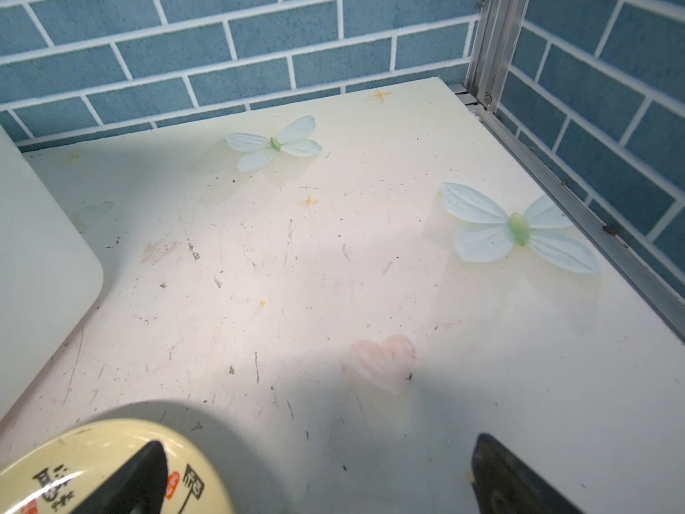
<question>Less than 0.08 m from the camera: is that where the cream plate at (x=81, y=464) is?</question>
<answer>No.</answer>
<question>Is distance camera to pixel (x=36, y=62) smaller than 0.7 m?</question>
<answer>Yes.</answer>
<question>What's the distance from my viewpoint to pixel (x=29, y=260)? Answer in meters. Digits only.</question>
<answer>0.155</answer>
